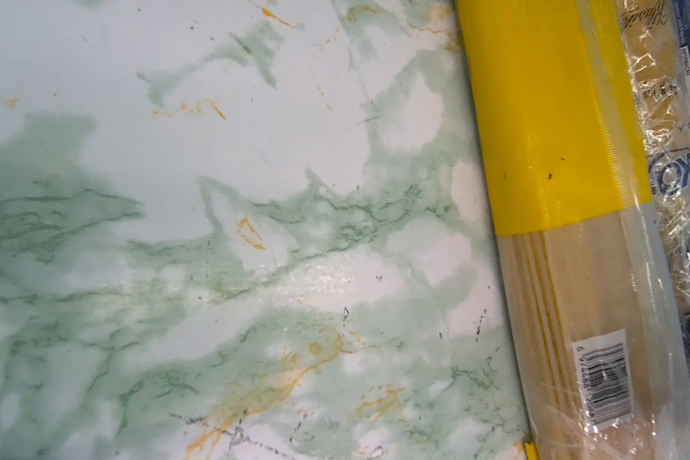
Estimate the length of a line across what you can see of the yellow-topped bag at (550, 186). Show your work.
Actual size ≈ 6.9 cm
Edge pixels: (491, 198), (646, 169)
Apparent size = √((646 − 491)² + (198 − 169)²) = 158 px
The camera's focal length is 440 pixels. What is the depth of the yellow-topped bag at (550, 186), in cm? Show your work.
Depth = focal length × actual size ÷ apparent size = 440 × 6.9 ÷ 158 = 19.2 cm
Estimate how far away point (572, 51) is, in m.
0.187
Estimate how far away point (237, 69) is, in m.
0.148
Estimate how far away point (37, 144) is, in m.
0.119
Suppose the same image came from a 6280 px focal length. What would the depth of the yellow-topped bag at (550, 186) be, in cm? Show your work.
Depth = focal length × actual size ÷ apparent size = 6280 × 6.9 ÷ 158 = 274.3 cm
